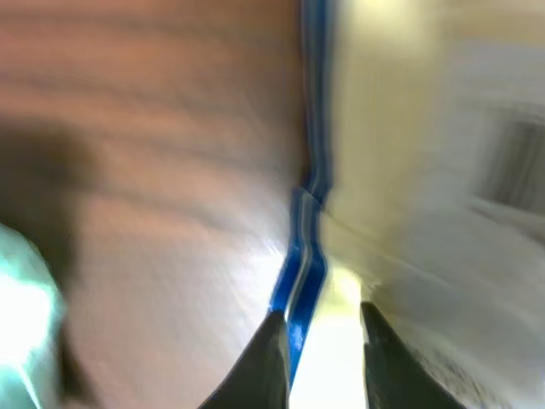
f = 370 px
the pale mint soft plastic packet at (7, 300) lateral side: Left.
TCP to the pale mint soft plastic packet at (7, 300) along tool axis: 0.9cm.
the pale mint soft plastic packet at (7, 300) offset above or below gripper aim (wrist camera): 0.4cm up.
